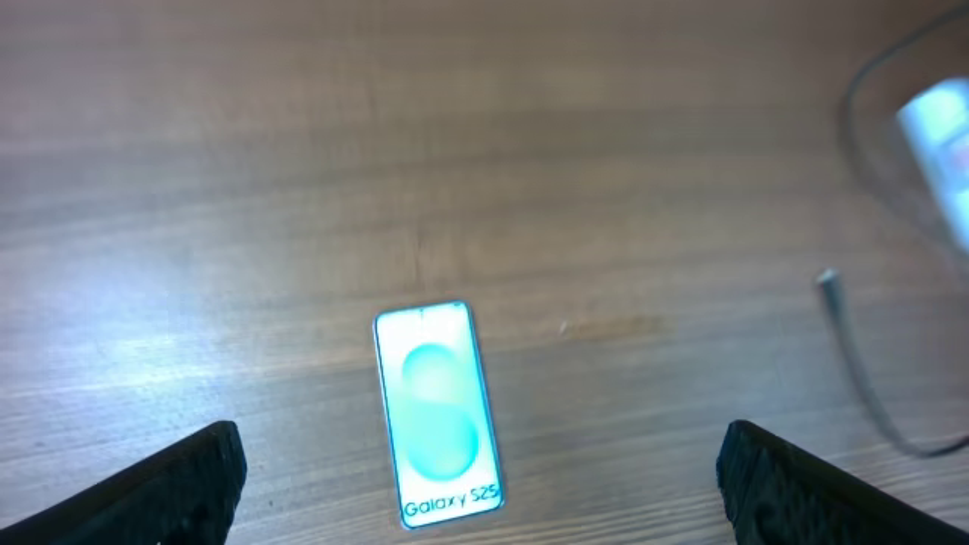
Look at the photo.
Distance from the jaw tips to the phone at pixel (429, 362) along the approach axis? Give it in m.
roughly 0.217 meters
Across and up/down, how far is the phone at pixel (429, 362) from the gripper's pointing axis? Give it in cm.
left: 4.0 centimeters / down: 14.0 centimeters
